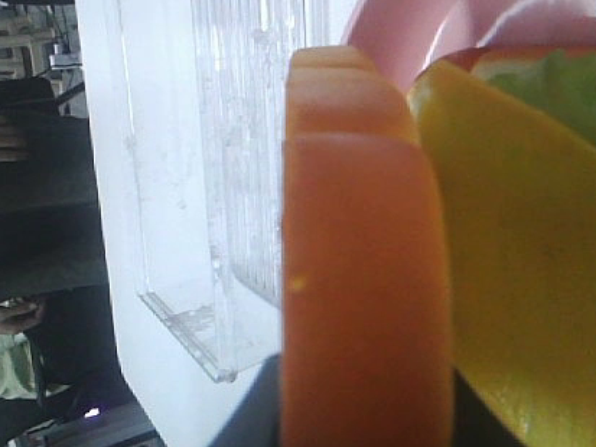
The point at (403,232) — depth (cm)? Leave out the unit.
7.8

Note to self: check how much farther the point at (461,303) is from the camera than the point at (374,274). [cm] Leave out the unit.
9.4

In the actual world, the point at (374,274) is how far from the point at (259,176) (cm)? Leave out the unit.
28.6

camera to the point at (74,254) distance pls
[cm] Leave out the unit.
139.2

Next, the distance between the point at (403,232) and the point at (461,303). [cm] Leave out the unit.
9.8

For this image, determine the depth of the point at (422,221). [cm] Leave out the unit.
7.9

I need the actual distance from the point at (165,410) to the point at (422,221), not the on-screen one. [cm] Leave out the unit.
56.8

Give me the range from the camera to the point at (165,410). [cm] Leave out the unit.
61.1

